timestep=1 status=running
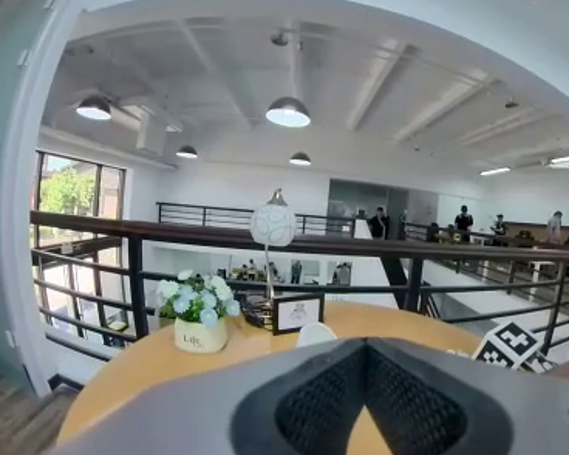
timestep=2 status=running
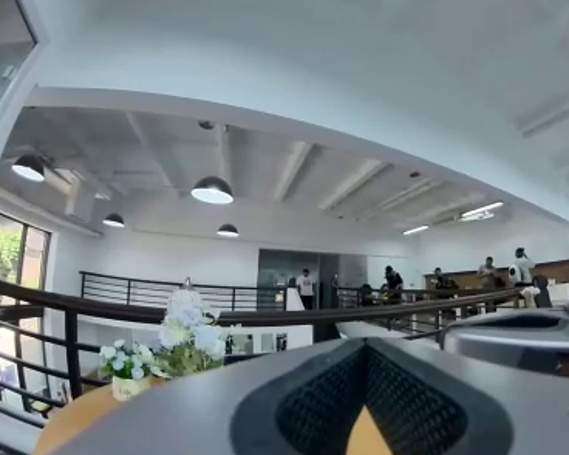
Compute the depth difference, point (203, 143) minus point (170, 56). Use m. ~2.85 m.
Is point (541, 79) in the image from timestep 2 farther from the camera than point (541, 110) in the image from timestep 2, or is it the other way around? Point (541, 110) in the image from timestep 2.
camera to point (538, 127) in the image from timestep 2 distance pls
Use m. ~1.85 m.
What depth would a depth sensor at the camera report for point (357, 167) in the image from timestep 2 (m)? ~4.31 m.
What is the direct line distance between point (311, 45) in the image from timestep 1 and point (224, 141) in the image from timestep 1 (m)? ~3.60 m.
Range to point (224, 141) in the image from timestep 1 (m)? ~5.90 m.
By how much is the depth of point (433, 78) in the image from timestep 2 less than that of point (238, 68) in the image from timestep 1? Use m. 1.85 m.
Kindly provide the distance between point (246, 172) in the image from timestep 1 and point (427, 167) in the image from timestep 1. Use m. ~4.68 m.
